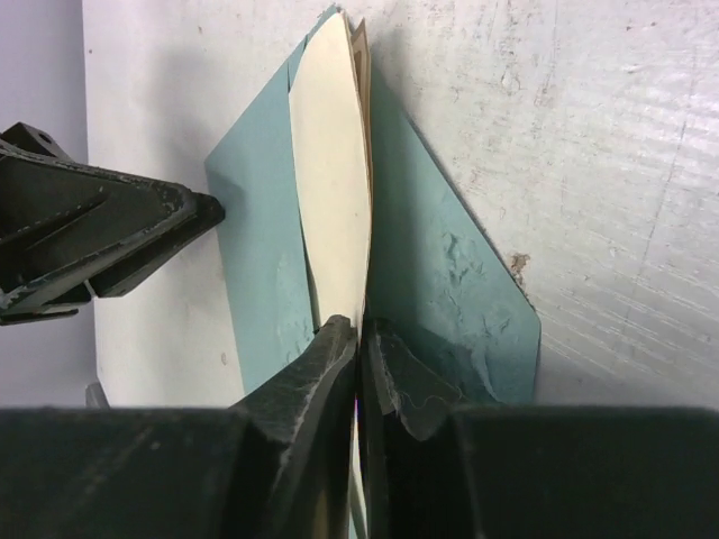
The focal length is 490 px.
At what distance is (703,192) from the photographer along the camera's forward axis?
8.1 centimetres

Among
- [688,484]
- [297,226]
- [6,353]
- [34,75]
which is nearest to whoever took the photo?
[688,484]

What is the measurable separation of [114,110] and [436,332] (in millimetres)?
381

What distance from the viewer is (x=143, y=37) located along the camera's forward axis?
322 millimetres

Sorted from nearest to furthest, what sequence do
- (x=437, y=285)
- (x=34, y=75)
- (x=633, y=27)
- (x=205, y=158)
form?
(x=633, y=27)
(x=437, y=285)
(x=205, y=158)
(x=34, y=75)

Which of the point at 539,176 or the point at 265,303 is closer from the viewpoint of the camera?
the point at 539,176

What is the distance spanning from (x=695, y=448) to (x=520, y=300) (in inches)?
3.21

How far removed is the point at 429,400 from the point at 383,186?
0.256 feet

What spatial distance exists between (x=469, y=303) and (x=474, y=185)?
0.029 m

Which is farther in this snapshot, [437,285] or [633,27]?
[437,285]

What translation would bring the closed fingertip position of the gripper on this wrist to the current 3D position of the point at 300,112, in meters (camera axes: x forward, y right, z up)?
(0.015, -0.020, 0.071)

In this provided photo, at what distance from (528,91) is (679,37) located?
0.097 ft

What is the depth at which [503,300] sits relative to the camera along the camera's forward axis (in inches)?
4.51

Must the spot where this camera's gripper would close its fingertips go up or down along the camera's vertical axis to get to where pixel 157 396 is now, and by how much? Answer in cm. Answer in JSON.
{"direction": "down", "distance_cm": 8.1}

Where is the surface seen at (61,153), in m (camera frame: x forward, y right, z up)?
(0.261, -0.159, 0.062)

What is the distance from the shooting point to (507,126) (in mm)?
110

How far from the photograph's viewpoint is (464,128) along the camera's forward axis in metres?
0.119

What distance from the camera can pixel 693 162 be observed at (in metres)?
0.081

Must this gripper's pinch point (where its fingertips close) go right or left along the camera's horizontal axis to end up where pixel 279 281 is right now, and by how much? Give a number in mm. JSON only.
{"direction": "left", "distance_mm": 33}

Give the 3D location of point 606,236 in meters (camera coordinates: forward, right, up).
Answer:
(0.094, 0.048, 0.007)

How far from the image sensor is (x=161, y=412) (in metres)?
0.034

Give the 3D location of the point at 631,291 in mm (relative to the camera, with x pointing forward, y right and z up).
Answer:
(91, 52, -4)

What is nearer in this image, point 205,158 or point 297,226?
point 297,226

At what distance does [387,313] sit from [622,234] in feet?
0.243

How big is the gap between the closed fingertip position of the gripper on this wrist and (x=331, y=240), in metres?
0.030

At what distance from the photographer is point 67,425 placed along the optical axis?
33mm

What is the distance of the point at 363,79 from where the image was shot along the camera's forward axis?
140 millimetres
